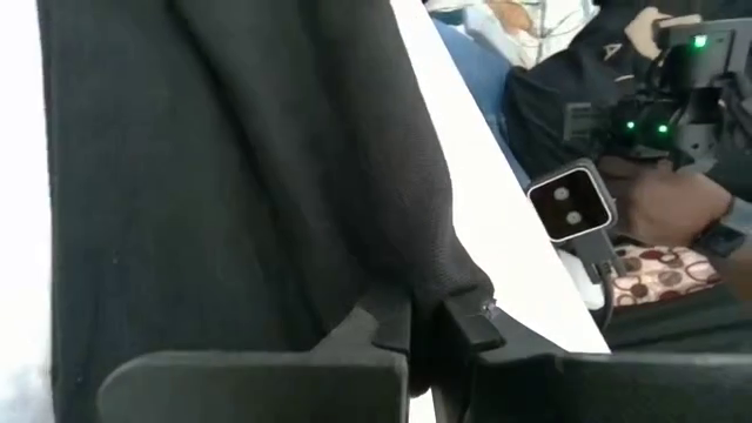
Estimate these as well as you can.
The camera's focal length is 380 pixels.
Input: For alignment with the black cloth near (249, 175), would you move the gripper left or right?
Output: Left.
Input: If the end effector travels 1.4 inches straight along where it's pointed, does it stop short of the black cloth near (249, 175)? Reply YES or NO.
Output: YES.
